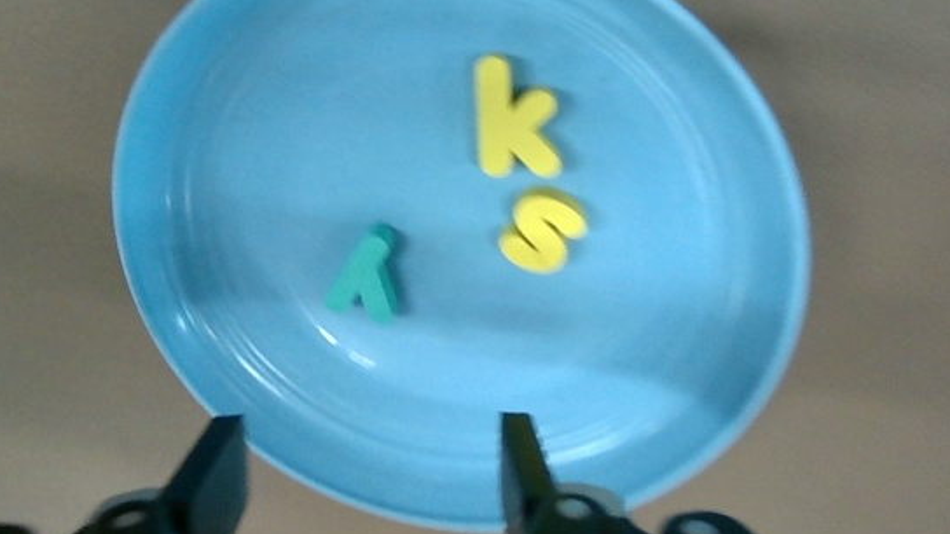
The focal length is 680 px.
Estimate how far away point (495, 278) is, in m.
0.209
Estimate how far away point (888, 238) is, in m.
0.185
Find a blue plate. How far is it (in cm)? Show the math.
Pixel: (289, 112)
Endpoints: (127, 279), (791, 161)
Size in pixels = sqrt((791 - 127)^2 + (279 - 161)^2) = 674 px
True size ≈ 19.2 cm
Distance from the camera = focal length * true size / size in pixels = 680 * 19.2 / 674 = 19.4 cm
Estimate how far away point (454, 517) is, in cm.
23.3
